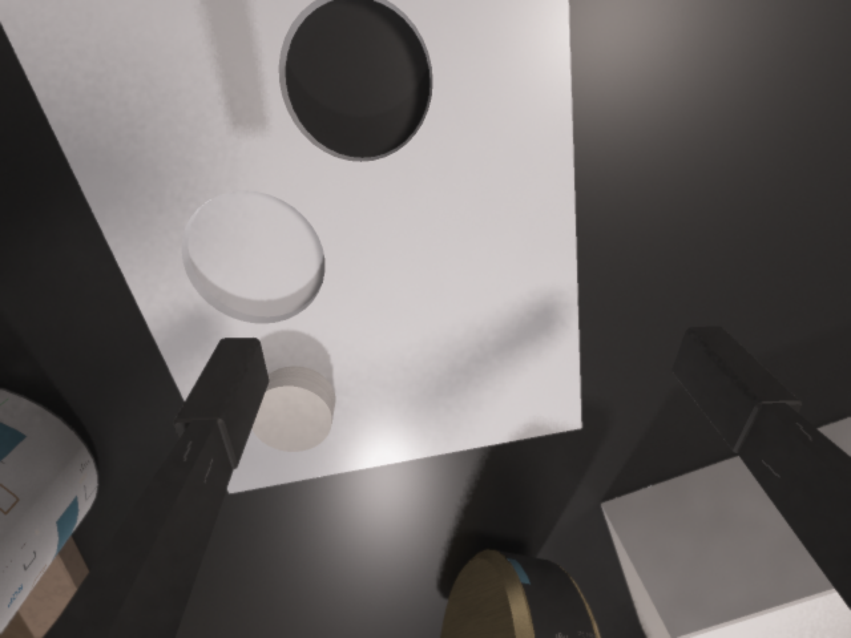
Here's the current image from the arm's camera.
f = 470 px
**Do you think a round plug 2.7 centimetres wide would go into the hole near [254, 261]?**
yes

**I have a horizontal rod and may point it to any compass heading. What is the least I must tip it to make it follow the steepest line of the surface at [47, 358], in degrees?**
0

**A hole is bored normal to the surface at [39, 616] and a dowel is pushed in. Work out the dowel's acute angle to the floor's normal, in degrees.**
0

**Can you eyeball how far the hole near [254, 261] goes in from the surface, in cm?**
0.5

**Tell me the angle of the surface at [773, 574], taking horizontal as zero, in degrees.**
90

